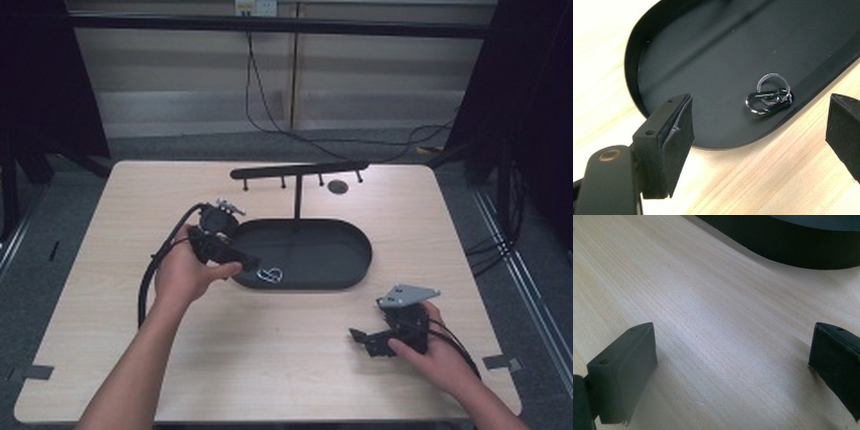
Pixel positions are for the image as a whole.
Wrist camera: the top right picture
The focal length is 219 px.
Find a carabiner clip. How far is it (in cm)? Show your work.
Location: (767, 99)
Edges: (757, 87), (785, 108)
Size in the image = √((785 - 757)² + (108 - 87)²) = 35 px
Real size ≈ 3.3 cm
Depth = focal length · real size / size in the image = 219 · 3.3 / 35 = 20.6 cm
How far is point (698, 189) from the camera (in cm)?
17.9
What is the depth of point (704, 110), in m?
0.200
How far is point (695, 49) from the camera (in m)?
0.217
